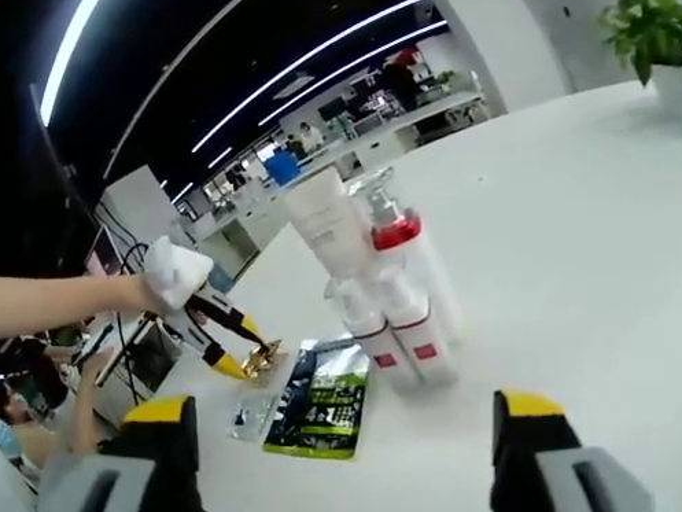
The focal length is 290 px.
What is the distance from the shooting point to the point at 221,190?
4.942 meters

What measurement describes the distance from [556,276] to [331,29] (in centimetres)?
466.3

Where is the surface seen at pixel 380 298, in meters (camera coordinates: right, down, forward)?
(0.026, 0.028, 0.188)

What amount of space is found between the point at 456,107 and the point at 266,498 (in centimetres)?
271.6

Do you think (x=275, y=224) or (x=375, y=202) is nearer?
(x=375, y=202)

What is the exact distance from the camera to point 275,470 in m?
0.215

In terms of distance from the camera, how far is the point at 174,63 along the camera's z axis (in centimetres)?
207.3

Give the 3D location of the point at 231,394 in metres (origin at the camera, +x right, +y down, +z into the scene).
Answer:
(-0.159, 0.198, 0.360)

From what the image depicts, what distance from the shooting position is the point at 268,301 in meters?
0.574

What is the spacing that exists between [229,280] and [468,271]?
3.571 m

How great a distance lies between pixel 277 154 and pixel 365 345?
304.6 centimetres

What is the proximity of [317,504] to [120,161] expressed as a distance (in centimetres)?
498.4

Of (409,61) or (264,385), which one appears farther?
(409,61)

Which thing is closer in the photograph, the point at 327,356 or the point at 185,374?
the point at 327,356

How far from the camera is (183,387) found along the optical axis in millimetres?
457

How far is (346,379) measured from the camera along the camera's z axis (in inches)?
10.91

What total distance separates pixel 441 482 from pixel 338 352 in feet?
0.648

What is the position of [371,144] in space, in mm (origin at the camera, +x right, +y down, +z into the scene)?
(254, -947, 2318)

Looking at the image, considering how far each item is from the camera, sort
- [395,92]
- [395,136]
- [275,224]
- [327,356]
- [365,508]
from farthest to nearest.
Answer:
[395,92], [275,224], [395,136], [327,356], [365,508]

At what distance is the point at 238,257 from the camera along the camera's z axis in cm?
369.3

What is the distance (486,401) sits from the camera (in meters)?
0.177

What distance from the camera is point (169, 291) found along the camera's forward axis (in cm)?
28.3

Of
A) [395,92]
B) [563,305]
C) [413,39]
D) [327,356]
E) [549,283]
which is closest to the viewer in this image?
[563,305]
